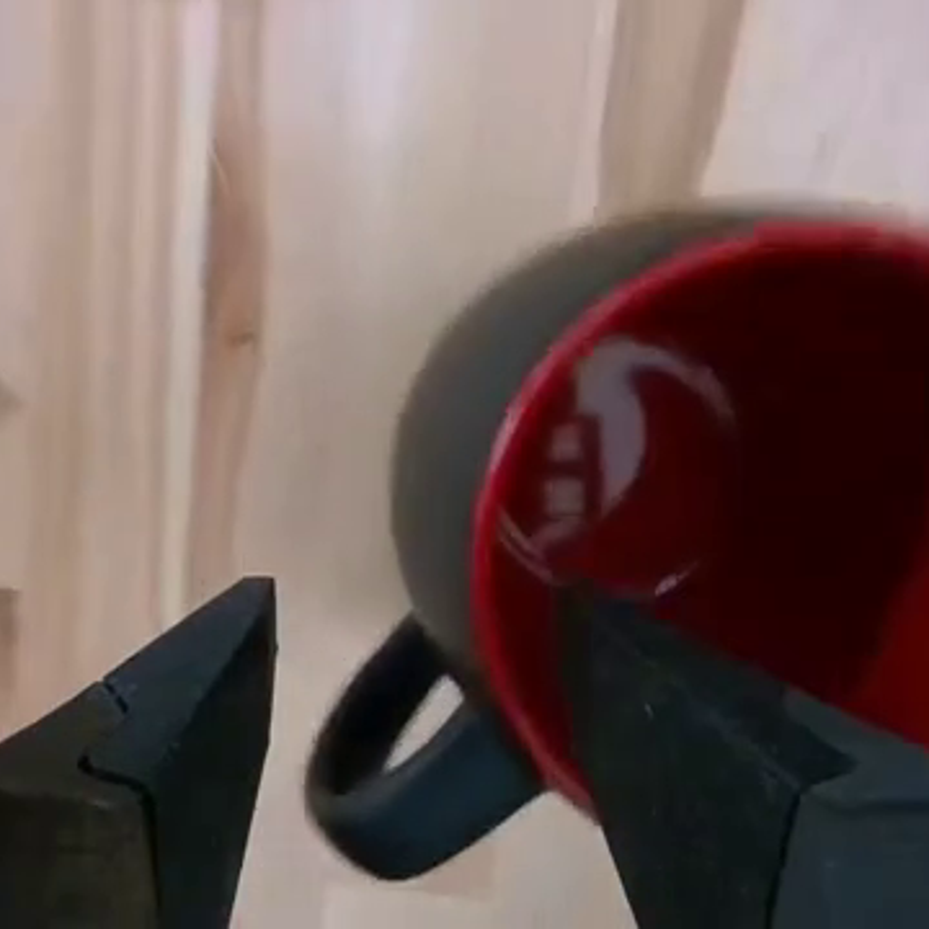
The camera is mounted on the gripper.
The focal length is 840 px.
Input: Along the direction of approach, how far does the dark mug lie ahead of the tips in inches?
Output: roughly 2.9 inches
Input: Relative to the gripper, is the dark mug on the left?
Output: no
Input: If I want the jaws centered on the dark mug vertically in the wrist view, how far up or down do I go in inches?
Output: 0.2 inches up
